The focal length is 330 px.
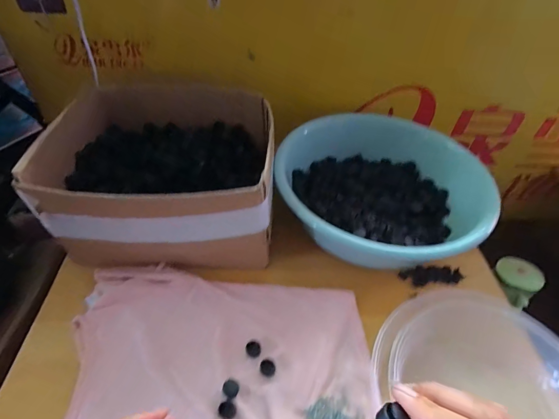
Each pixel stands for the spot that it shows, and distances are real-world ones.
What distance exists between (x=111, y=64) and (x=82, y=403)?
47.2 centimetres

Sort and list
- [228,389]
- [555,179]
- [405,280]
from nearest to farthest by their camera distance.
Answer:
[228,389] < [405,280] < [555,179]

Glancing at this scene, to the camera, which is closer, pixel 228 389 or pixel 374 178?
pixel 228 389

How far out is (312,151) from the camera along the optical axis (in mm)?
548

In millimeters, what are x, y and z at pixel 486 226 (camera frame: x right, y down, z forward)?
(253, 20, 404)

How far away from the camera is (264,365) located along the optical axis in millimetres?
361

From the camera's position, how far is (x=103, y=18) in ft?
1.55

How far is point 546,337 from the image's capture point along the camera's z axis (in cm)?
36.6

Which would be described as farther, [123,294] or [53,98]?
[53,98]

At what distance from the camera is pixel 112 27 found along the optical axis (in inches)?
19.23

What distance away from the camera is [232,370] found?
36.5 centimetres

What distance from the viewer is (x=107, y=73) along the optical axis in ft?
1.75

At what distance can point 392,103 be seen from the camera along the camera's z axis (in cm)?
60.4

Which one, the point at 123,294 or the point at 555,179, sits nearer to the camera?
the point at 123,294

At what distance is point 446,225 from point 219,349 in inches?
14.26

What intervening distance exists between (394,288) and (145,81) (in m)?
0.50

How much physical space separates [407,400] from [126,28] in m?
0.57

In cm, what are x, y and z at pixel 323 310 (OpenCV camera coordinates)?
(5.4, 12.2, 40.2)

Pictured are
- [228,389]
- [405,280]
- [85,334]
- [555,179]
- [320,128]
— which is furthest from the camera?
[555,179]

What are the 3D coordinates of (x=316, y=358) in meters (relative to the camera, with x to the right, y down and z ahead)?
(0.041, 0.166, 0.368)

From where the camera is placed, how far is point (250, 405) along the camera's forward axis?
0.34m

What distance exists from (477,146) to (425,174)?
0.22 m

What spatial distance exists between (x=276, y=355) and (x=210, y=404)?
83mm
